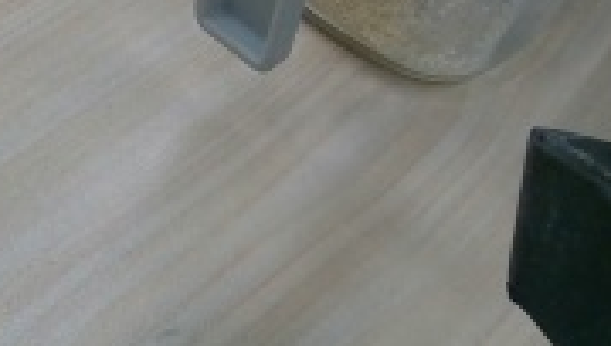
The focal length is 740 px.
Prompt: what depth is the spot at pixel (266, 79) at
(in inches) Return JSON.
Response: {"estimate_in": 7.1}

Prompt: I'd like the distance from the camera to the spot at pixel (283, 72). (in inches) Return JSON.
Response: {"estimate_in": 7.2}

Prompt: Is the spot at pixel (195, 100) further back in the scene than the spot at pixel (154, 259)? Return JSON.
Response: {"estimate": true}

Prompt: What is the range offset of the spot at pixel (595, 52) behind the spot at pixel (476, 256), in inches? Return JSON.
Response: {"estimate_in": 1.7}

Prompt: Length of the straight line joining the spot at pixel (154, 259) and the spot at pixel (266, 79), in inches? Return JSON.
Response: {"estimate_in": 2.2}

Prompt: Estimate how far the spot at pixel (476, 256) lies from the spot at pixel (195, 100) in the physical scene. (in inches) Return JSON.
Response: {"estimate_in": 2.8}

